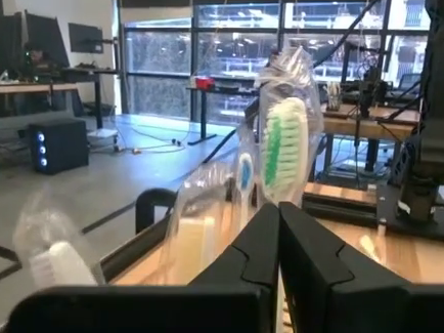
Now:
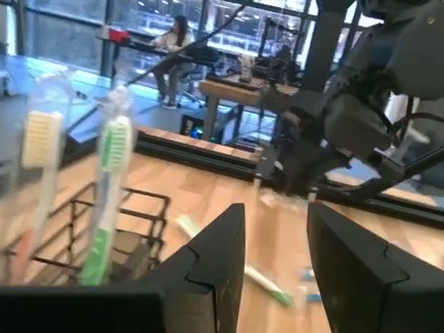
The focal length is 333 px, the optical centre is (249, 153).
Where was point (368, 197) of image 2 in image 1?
out of view
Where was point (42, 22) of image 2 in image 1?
[139, 82]
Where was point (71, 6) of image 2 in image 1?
[161, 64]
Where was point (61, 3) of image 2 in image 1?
[154, 63]
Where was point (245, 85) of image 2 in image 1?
[334, 114]
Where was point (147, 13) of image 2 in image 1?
[226, 58]
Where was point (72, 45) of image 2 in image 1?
[164, 98]
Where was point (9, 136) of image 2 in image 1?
[121, 187]
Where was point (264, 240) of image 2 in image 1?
hidden
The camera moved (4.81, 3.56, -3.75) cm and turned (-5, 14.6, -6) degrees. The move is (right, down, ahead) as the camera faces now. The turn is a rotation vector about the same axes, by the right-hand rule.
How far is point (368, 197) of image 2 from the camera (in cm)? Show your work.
Match in image 1: out of view, so can't triangulate
Depth by eye ≈ 63.1 cm
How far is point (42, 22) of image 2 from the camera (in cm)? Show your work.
Match in image 1: (139, 82)
Lens distortion: small
Corrected for the turn = (139, 82) rotated by (5, -14.6, 6) degrees = (41, 22)
Parallax in x = 41 - 42 = -1 px, too small to triangulate
Depth by eye ≈ 464.9 cm
